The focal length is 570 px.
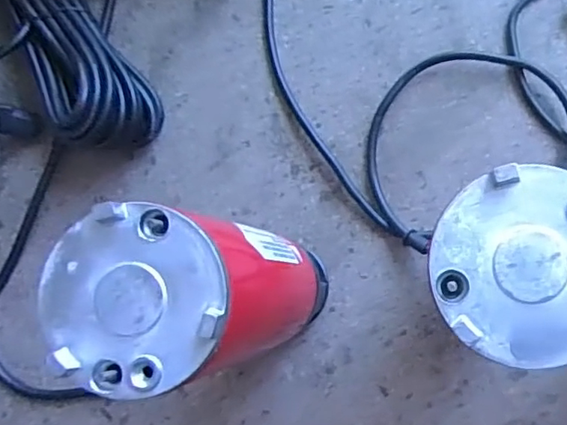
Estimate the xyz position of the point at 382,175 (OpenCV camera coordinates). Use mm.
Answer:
(82, -30, 449)

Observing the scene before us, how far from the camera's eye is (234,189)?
0.48 m

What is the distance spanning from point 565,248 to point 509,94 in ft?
0.89

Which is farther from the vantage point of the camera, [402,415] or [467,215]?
[402,415]

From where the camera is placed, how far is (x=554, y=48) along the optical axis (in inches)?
16.69

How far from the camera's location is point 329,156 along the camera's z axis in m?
0.46

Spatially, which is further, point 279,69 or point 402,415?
point 279,69

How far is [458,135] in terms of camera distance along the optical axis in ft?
1.44

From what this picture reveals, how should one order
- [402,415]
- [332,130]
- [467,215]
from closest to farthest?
[467,215], [402,415], [332,130]

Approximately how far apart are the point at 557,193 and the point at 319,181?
0.28 meters

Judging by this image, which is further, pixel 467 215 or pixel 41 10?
pixel 41 10

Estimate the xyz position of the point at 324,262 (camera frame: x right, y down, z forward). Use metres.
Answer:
(0.036, 0.040, 0.457)

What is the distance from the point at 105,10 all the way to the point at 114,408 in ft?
1.10

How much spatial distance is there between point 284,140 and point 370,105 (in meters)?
0.08

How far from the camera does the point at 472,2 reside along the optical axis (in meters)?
0.45

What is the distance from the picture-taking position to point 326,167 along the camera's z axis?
0.46 m

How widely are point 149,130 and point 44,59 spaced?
9.9 centimetres

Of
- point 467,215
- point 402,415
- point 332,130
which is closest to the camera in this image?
point 467,215

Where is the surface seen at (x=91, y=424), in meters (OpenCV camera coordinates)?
(-0.146, 0.169, 0.489)

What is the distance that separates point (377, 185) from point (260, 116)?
0.384 ft

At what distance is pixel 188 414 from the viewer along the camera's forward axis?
0.47 metres

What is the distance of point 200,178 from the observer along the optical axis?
1.616ft

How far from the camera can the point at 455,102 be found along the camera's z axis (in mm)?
441
